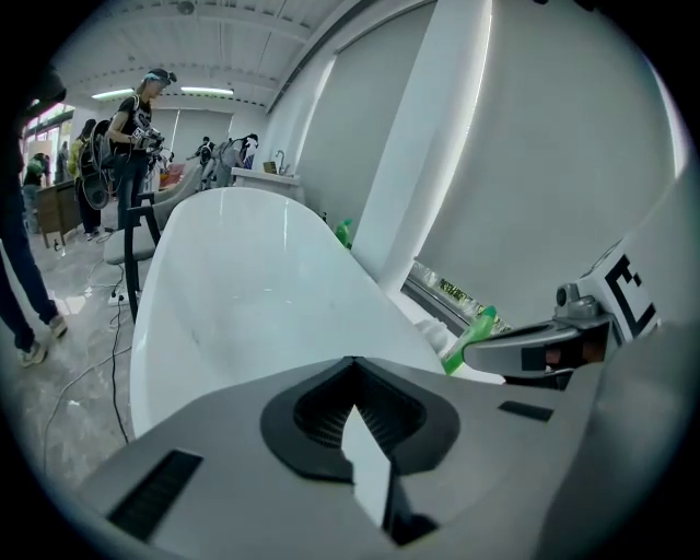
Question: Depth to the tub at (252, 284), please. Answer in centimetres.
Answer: 79.5 cm

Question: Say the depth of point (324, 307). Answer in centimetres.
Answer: 71.8 cm

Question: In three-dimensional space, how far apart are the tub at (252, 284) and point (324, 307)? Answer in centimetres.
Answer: 42.0 cm

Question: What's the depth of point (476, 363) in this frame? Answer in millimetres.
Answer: 119 mm

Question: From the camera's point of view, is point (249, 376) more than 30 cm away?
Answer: Yes

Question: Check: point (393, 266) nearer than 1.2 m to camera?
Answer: Yes

